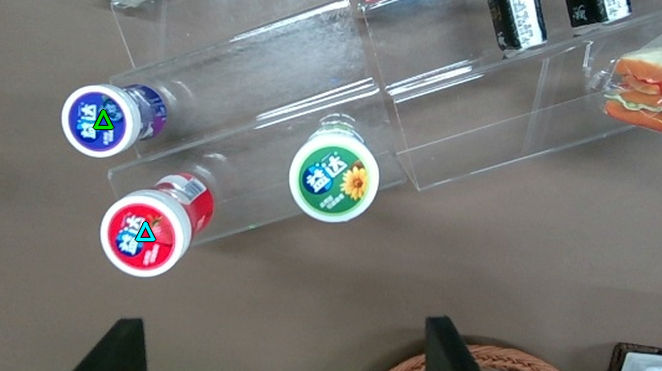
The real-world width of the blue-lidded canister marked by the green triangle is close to 5.2 centimeters.
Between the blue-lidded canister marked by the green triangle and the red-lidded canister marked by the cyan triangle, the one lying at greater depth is the blue-lidded canister.
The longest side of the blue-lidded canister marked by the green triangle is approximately 8.8 centimeters.
